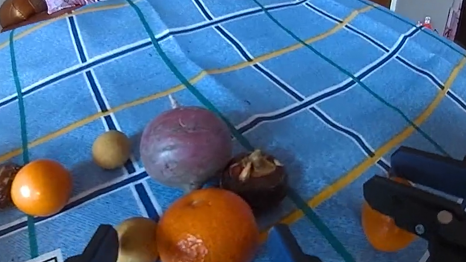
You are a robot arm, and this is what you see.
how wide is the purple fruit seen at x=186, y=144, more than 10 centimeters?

No.

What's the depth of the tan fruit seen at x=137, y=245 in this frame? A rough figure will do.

Roughly 13 centimeters.

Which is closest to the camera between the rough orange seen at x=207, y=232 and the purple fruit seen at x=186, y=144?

The rough orange.

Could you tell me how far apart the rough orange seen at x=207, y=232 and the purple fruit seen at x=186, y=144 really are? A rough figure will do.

Roughly 5 centimeters.

